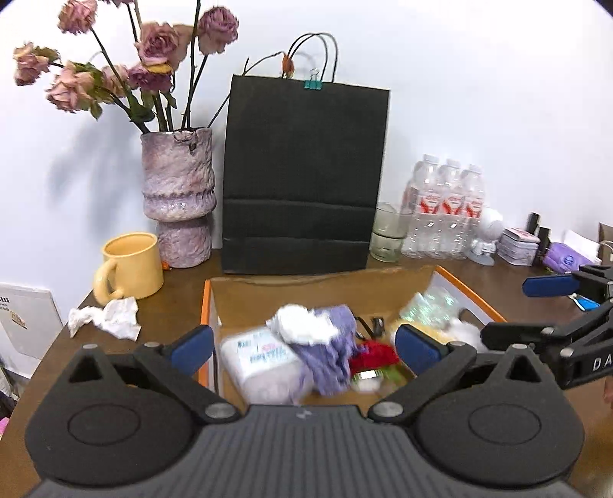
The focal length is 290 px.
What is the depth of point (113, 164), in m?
0.490
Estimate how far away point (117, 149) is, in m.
0.479
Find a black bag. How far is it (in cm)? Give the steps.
Position in the image: (305, 176)
Edge pixels: (223, 173), (379, 187)
Span in the image = sqrt((379 - 223)^2 + (187 - 173)^2) = 157 px
Physical span: about 25.3 cm
Depth = focal length * physical span / span in the image = 290 * 25.3 / 157 = 46.7 cm
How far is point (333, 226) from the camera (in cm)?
48.3
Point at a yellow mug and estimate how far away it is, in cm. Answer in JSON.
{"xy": [130, 266], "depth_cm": 36.4}
